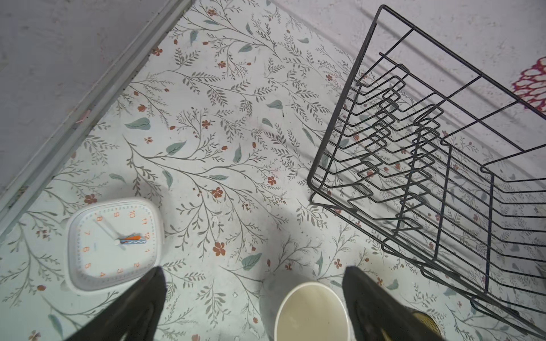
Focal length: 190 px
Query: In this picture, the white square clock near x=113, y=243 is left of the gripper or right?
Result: left
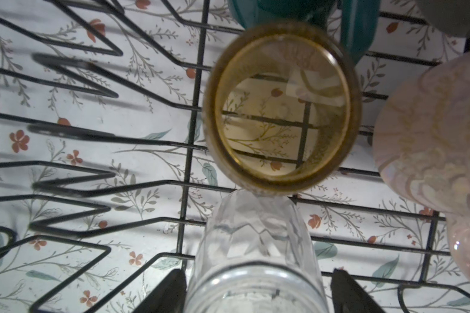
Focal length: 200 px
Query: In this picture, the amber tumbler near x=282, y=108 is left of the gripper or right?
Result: right
